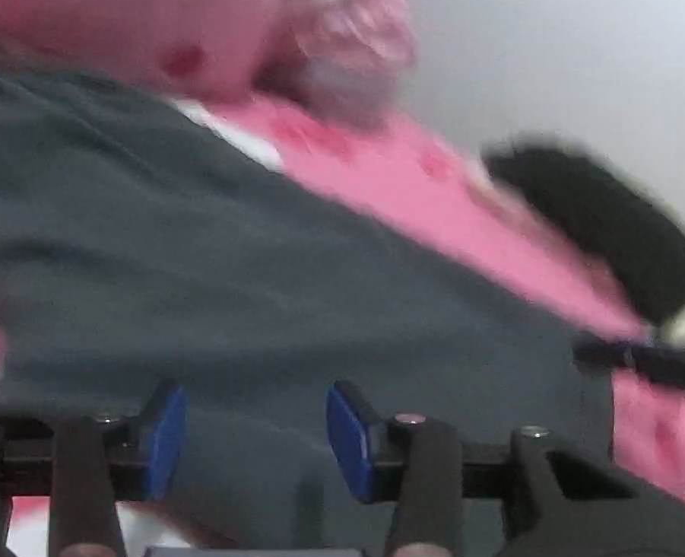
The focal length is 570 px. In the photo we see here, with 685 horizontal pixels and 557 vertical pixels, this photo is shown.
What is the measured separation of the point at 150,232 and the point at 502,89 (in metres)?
1.409

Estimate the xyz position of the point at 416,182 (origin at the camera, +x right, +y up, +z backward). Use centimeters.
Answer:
(8.0, 10.1, -59.4)

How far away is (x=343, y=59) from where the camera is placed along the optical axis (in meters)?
0.627

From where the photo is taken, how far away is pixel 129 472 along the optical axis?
0.091 meters

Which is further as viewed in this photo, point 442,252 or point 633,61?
point 633,61

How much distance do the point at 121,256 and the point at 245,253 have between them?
76 mm

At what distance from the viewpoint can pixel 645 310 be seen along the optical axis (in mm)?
466

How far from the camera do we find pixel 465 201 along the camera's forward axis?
601 mm

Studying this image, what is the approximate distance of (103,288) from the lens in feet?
0.824

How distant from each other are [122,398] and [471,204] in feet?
1.538

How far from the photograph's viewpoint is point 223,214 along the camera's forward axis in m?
0.355

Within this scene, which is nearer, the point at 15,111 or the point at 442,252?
the point at 15,111

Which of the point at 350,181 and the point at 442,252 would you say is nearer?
the point at 442,252

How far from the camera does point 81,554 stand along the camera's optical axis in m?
0.058

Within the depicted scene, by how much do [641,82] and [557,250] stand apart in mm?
960

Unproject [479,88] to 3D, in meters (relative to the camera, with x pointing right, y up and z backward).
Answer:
(0.410, 0.540, -1.549)

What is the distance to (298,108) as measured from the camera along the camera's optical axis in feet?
2.175

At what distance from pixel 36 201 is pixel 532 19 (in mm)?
1474

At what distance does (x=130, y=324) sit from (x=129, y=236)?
7.4cm

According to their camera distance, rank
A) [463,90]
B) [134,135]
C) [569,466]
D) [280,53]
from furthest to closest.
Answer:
[463,90] → [280,53] → [134,135] → [569,466]

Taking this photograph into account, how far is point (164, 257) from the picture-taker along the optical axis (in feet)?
0.946

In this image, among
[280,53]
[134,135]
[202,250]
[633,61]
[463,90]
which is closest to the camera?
[202,250]

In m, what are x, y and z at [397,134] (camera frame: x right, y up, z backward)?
(0.075, 0.188, -0.728)
